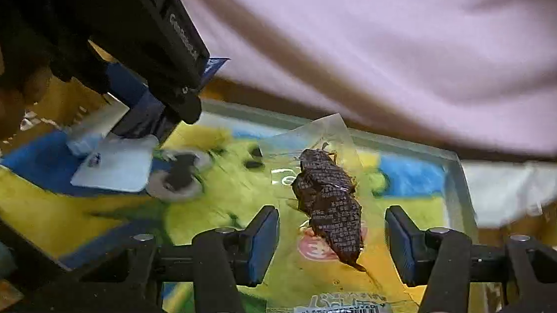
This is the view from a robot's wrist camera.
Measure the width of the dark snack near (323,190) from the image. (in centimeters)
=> roughly 2.0 cm
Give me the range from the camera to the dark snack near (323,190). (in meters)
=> roughly 0.151 m
